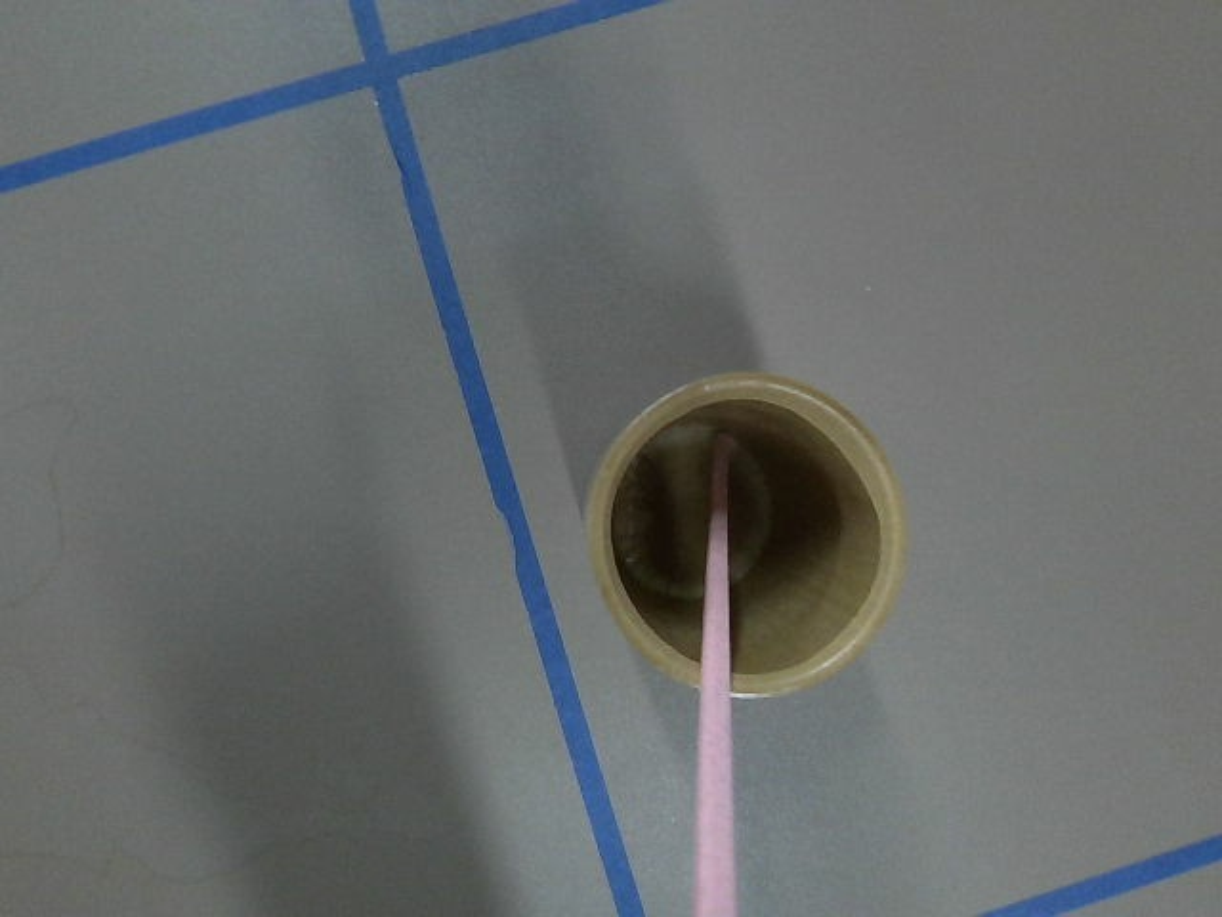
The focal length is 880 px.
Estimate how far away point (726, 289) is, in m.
0.354
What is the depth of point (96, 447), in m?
0.346
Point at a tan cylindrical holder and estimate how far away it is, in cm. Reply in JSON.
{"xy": [846, 562], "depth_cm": 25.4}
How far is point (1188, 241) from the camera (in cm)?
36.0
